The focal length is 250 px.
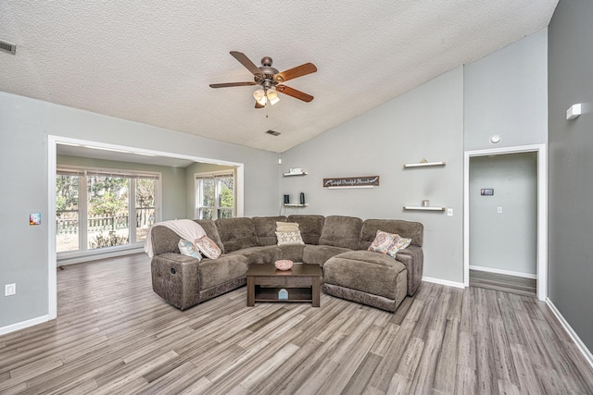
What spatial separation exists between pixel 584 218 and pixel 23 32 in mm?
5100

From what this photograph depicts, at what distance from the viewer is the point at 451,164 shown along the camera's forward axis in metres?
4.00

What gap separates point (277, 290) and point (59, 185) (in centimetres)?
551

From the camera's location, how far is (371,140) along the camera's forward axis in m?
4.82

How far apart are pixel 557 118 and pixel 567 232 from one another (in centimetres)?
139

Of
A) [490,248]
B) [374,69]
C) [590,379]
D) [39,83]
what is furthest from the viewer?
[490,248]

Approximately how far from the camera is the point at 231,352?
2.25 metres

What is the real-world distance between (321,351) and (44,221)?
3.30 meters

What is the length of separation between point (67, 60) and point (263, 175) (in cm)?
379

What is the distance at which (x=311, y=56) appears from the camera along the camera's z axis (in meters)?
3.00

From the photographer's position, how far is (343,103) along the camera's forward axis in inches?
171

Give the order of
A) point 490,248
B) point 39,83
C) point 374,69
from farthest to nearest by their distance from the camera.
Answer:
point 490,248, point 374,69, point 39,83

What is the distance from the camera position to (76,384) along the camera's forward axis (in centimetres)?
188

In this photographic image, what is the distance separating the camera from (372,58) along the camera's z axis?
325 centimetres

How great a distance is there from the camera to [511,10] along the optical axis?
2.97 meters

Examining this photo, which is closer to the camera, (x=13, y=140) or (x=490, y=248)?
(x=13, y=140)

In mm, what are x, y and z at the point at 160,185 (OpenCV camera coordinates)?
(-3844, -341, 7152)

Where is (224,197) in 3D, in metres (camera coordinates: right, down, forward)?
(-1.99, 0.00, 7.00)

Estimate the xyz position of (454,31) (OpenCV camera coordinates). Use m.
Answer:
(1.94, -2.03, 3.10)

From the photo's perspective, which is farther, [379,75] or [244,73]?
[379,75]

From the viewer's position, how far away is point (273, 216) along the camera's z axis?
5.98 metres

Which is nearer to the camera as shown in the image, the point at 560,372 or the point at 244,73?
the point at 560,372

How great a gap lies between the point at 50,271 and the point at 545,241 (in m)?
6.21
